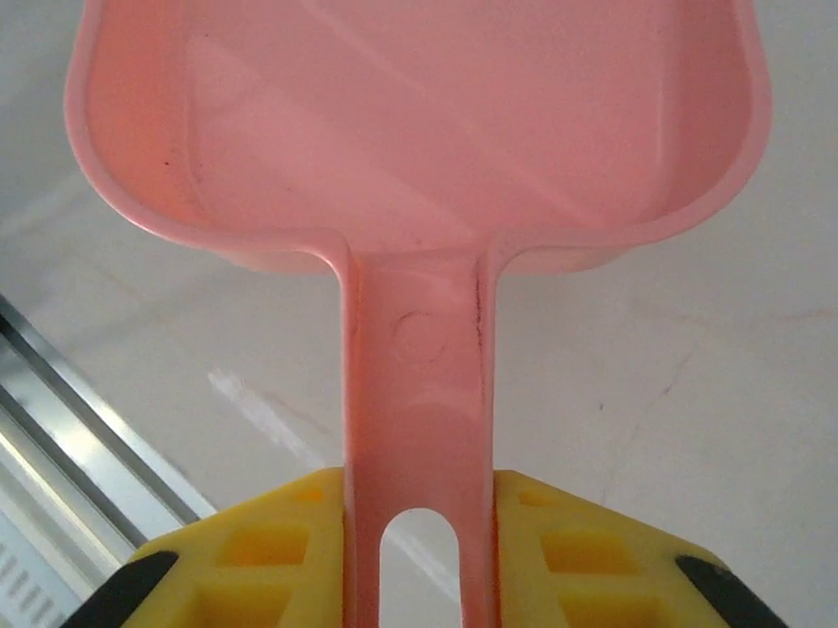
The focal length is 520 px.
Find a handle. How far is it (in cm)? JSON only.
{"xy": [420, 308], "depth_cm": 8.4}
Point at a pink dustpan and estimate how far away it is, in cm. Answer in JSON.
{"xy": [426, 144], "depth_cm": 12.7}
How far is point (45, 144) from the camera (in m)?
0.315
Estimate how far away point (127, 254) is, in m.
0.296
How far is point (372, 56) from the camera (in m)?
0.126
